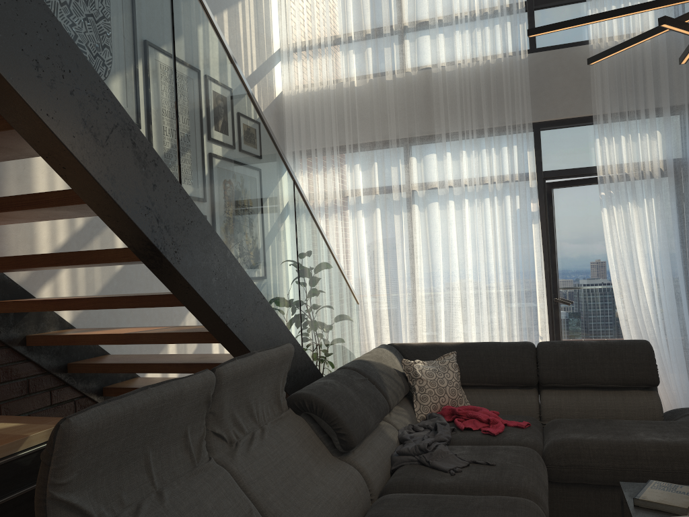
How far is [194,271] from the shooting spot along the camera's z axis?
2.08 m

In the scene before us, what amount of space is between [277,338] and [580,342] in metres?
1.97

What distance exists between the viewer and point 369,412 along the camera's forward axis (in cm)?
275

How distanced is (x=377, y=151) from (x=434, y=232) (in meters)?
0.91

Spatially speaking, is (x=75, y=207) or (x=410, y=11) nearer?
(x=75, y=207)

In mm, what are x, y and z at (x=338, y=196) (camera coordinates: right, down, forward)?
(-60, -586, 5614)

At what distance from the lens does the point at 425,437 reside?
9.65 ft

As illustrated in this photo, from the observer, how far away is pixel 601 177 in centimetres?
502

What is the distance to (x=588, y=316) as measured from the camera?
5.39m

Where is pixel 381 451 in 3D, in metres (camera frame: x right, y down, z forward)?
(0.17, 0.87, 2.69)

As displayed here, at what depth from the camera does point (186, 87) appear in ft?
7.13

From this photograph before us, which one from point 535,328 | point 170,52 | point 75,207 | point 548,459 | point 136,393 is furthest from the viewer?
point 535,328

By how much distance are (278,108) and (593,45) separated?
288 centimetres

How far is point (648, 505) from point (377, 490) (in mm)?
1017

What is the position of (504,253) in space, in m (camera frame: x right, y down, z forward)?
(1.39, -0.04, 5.18)

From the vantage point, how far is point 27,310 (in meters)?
2.51

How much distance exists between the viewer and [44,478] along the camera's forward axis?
1.30m

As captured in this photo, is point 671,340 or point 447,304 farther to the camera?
point 447,304

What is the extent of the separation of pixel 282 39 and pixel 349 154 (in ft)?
4.61

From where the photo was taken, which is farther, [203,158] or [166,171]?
[203,158]

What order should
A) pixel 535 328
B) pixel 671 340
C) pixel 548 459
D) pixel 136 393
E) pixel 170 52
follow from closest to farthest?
pixel 136 393 → pixel 170 52 → pixel 548 459 → pixel 671 340 → pixel 535 328

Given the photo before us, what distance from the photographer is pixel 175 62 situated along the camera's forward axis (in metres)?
2.12

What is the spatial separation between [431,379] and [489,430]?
0.56 meters
